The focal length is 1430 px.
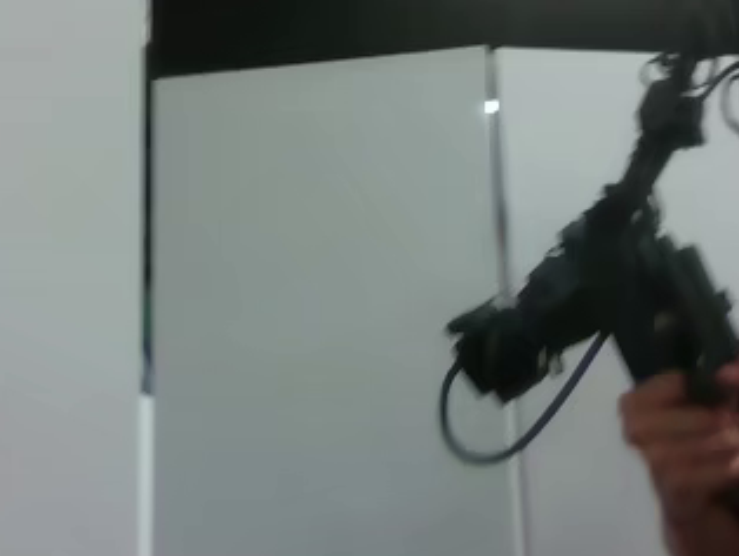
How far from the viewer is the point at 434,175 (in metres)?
1.587

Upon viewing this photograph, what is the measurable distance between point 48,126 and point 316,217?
0.645m

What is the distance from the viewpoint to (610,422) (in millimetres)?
1559

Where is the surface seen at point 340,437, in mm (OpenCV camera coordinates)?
(-31, 170, 1531)

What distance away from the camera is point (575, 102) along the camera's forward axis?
161.7 cm

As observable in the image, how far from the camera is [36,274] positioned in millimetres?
930

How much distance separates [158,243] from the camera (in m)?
1.592

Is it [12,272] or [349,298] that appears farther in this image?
[349,298]

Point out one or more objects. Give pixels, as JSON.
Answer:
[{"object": "grip", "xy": [608, 298]}]

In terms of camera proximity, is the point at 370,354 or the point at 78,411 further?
the point at 370,354

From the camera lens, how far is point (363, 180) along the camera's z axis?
1.590 metres

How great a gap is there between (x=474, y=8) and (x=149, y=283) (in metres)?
3.717

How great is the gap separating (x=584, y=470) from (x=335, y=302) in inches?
12.50

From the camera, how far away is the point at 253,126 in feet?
5.316

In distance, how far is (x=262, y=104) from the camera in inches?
64.02

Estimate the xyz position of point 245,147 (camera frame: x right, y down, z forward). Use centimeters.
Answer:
(-13.9, -14.8, 161.4)

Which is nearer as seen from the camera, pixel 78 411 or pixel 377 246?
pixel 78 411

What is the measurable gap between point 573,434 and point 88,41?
77.6 centimetres
